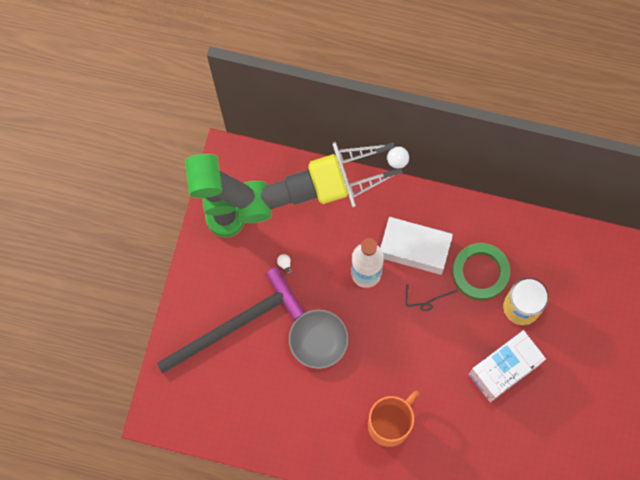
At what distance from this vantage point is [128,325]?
10.692ft

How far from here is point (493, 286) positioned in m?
2.57

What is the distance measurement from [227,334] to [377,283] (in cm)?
31.7

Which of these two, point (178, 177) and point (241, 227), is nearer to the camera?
point (241, 227)

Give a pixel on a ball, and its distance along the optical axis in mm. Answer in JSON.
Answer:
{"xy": [398, 157], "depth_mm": 2372}

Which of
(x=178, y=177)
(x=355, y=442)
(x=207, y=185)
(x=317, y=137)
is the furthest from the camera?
(x=178, y=177)

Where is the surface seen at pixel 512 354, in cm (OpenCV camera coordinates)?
(36.9, 21.9, 247.7)

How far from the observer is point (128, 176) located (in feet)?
11.00

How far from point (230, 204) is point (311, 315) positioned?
296 millimetres

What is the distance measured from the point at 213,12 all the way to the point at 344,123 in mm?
909

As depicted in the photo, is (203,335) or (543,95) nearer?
(203,335)

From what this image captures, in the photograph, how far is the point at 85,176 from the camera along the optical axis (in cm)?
335.5

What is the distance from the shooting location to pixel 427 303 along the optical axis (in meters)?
2.58

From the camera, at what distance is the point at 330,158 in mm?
2376

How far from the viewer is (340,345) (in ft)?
8.38

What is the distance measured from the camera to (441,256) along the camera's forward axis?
2.55 metres

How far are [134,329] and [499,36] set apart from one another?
1.23 metres

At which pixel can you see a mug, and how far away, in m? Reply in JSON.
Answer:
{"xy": [391, 420], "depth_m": 2.526}

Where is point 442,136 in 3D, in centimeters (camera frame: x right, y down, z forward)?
(24.9, -21.0, 262.6)
